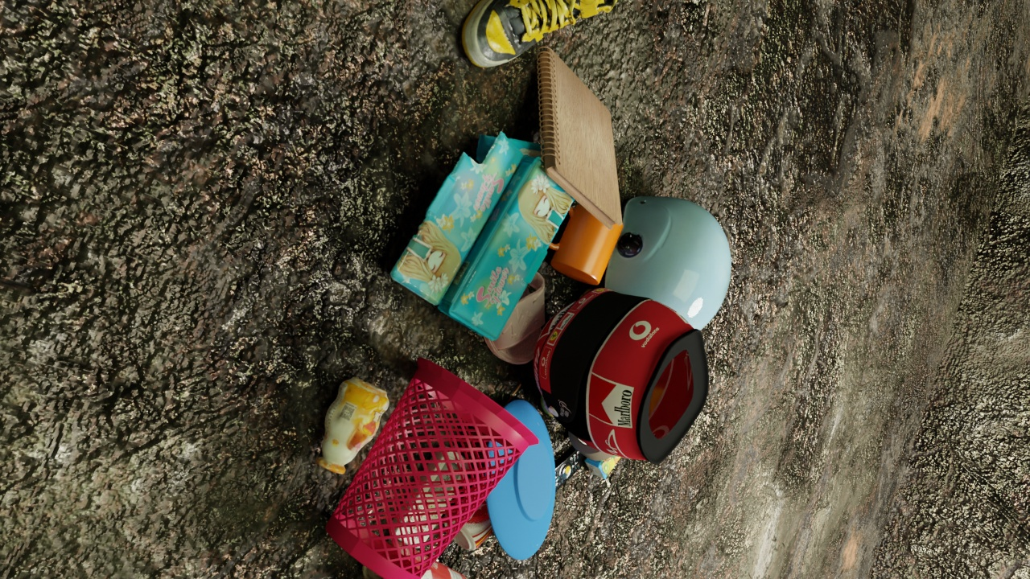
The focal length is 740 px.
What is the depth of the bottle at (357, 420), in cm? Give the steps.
Endpoints: (369, 384), (329, 471)
Real size: about 11.3 cm
Size in the image = sqrt((369 - 329)^2 + (471 - 384)^2) = 96 px
Distance from the camera = focal length * real size / size in the image = 740 * 11.3 / 96 = 87.1 cm
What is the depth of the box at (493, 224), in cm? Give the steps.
Endpoints: (539, 145), (440, 311)
Real size: about 23.8 cm
Size in the image = sqrt((539 - 440)^2 + (311 - 145)^2) = 193 px
Distance from the camera = focal length * real size / size in the image = 740 * 23.8 / 193 = 91.3 cm
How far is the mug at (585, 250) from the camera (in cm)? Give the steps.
Endpoints: (594, 217), (568, 277)
Real size: about 9.7 cm
Size in the image = sqrt((594 - 568)^2 + (277 - 217)^2) = 65 px
Distance from the camera = focal length * real size / size in the image = 740 * 9.7 / 65 = 110.4 cm
